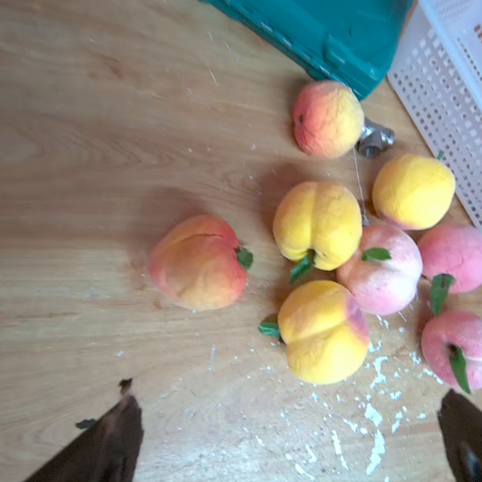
To bring the orange-red peach near x=198, y=273 within the gripper's grasp, should the gripper travel toward the camera image's right side?
no
Suppose a bug flipped the camera feed horizontally. Would the orange-red peach near x=198, y=273 then show up to the right or left of the pink peach near x=457, y=328?
right
